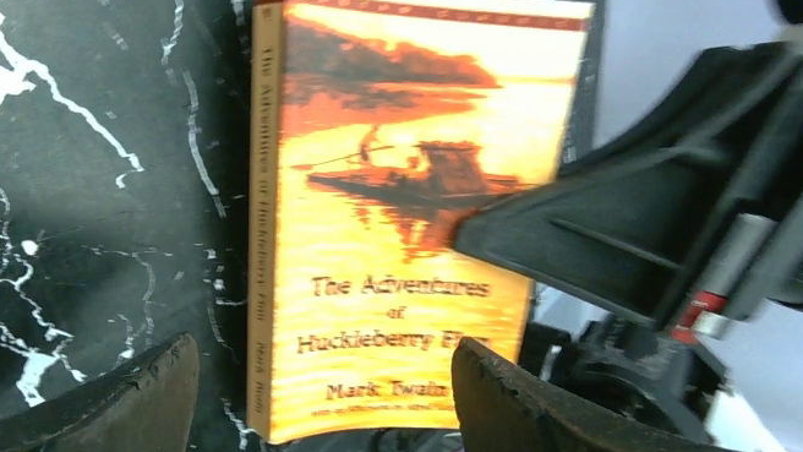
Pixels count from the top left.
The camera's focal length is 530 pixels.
The TCP must translate sideways to align with the orange book at (414,79), by 3.1 cm right.
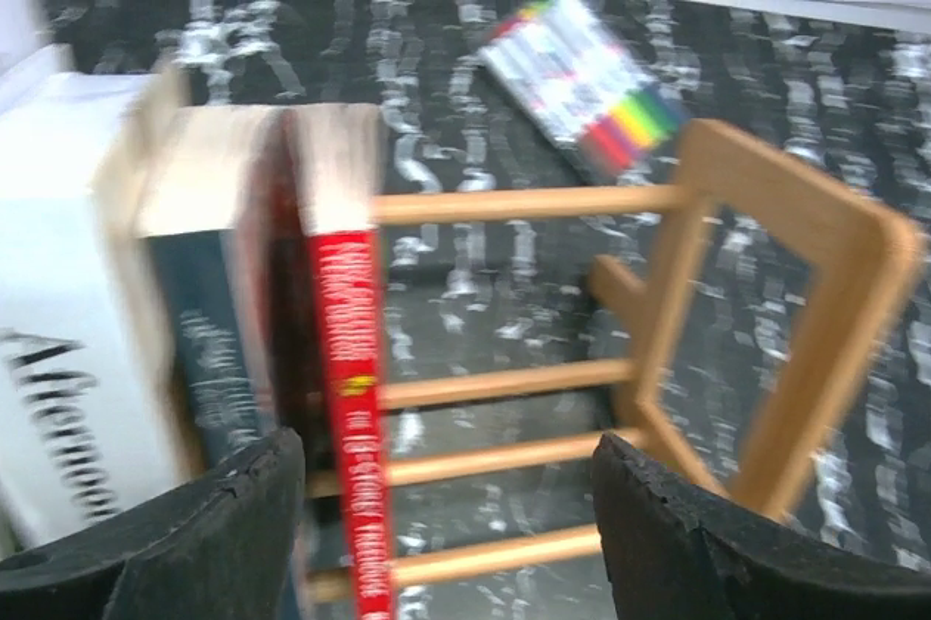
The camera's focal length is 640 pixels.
The TCP must translate sideways to align with the red book at (334,129), by 4.2 cm left.
